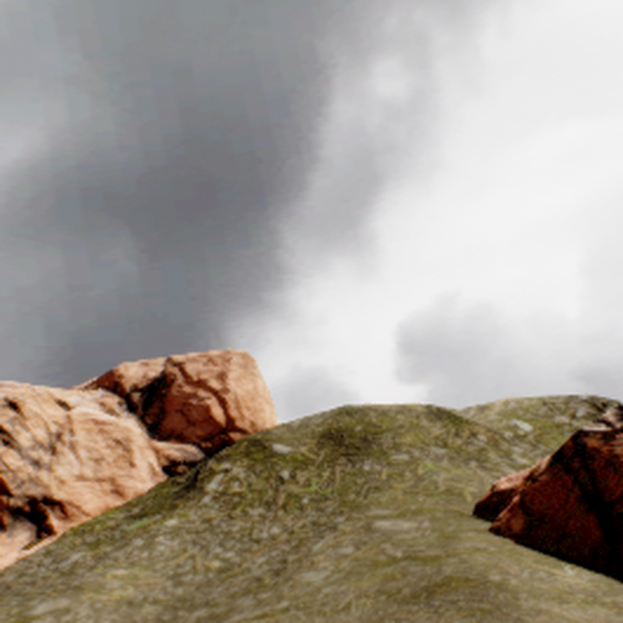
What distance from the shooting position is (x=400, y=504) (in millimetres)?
31521

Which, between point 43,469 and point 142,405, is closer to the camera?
point 43,469

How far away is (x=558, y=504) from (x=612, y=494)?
2121 mm

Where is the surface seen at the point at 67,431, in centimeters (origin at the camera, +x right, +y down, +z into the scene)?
(-1518, 801, 4807)

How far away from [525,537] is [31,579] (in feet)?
72.2

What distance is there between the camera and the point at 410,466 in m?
37.1

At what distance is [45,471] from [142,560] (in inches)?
623

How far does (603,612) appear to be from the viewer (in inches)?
662

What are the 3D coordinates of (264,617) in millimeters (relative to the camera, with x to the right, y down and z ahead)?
(-1323, 9113, 21447)

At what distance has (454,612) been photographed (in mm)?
17326

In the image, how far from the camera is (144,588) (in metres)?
28.8

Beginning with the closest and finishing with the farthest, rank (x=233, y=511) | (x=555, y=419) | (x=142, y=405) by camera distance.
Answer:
1. (x=233, y=511)
2. (x=555, y=419)
3. (x=142, y=405)

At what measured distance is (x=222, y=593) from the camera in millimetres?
26728

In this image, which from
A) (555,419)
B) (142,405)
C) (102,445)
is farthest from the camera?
(142,405)

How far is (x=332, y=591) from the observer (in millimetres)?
22073

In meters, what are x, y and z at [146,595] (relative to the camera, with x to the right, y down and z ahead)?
(-6.10, 10.93, 27.95)

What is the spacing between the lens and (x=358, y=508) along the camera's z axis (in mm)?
32529

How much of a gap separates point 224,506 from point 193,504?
227cm

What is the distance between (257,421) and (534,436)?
61.8 ft

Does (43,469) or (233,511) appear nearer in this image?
(233,511)

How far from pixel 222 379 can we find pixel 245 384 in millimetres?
1651

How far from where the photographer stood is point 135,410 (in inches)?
2037

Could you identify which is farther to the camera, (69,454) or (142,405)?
(142,405)
